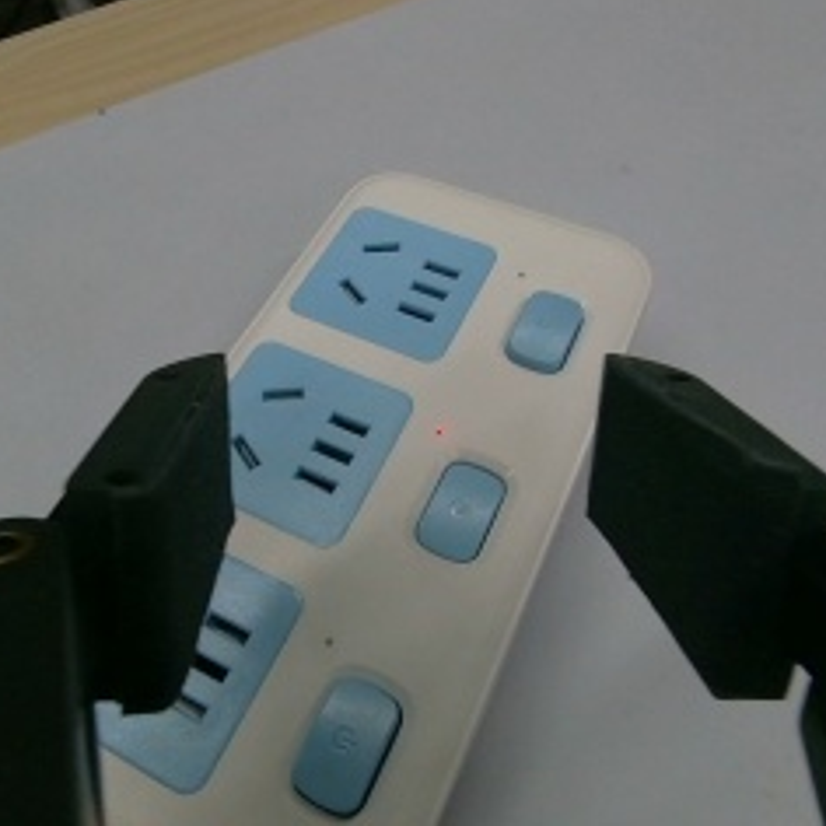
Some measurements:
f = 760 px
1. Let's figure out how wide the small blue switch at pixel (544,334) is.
About 1.1cm.
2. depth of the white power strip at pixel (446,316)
I'd estimate 15.2cm.
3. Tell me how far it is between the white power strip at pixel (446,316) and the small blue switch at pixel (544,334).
They're about 1.9cm apart.
